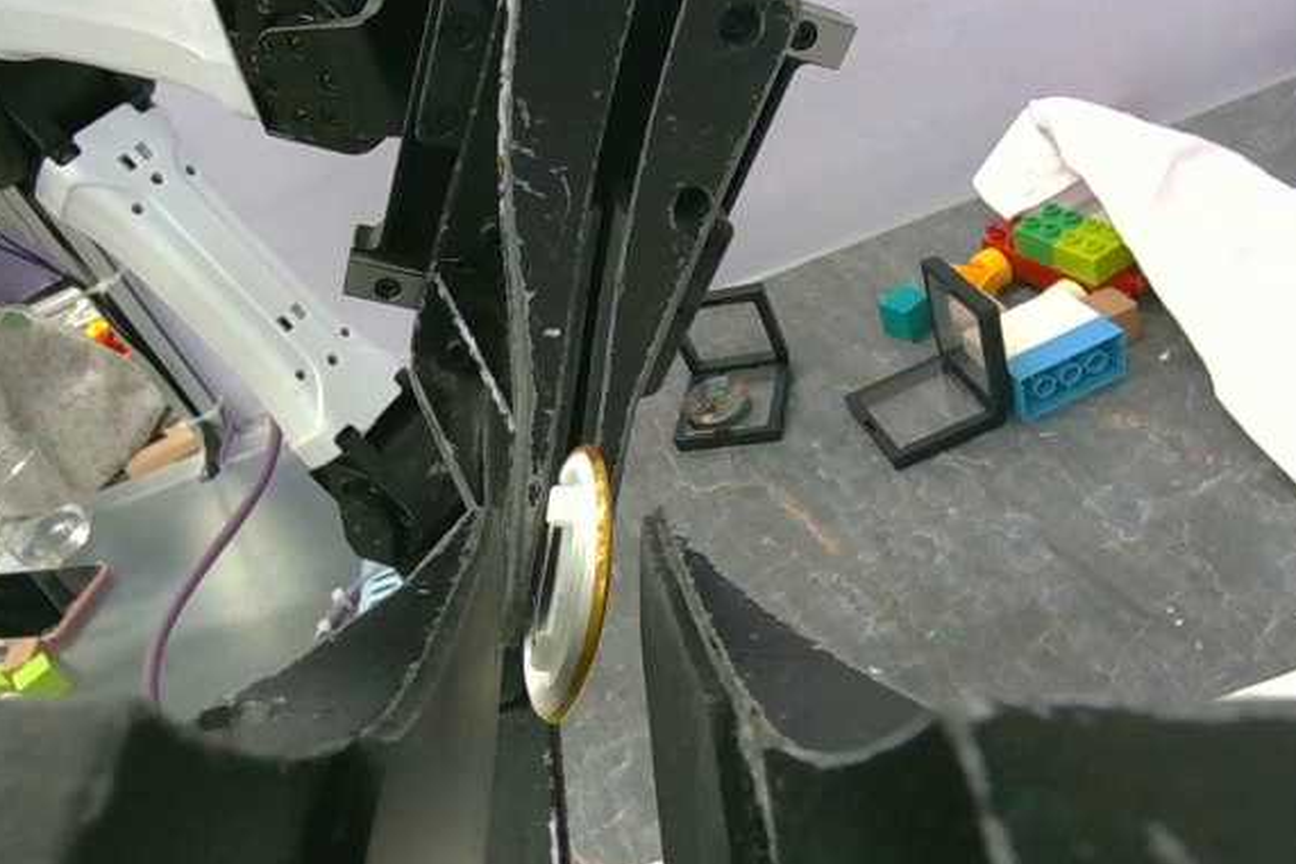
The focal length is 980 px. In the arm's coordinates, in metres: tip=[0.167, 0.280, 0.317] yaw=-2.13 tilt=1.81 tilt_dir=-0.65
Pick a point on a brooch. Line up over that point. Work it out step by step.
Brooch: pixel (566, 586)
Going straight down, the gripper lands at: (575, 533)
Gap right in the image ≈ -0.005 m
Gap up in the image ≈ -0.002 m
Image right, in the arm's axes = (cos(yaw), sin(yaw)) = (cos(-2.13), sin(-2.13)) = (-0.531, -0.848)
Image up, in the arm's axes = (-sin(yaw), cos(yaw)) = (0.848, -0.531)
Move = gap right × image right + gap up × image up = -0.005 × (-0.531, -0.848) + (-0.002) × (0.848, -0.531) = (0.001, 0.005) m
Goal = tip + move = (0.167, 0.280) + (0.001, 0.005) = (0.168, 0.285) m
Distance to move = √(0.001² + 0.005²) = 0.005 m
Lined up already (within 0.02 m)? 0.005 < 0.02, so yes
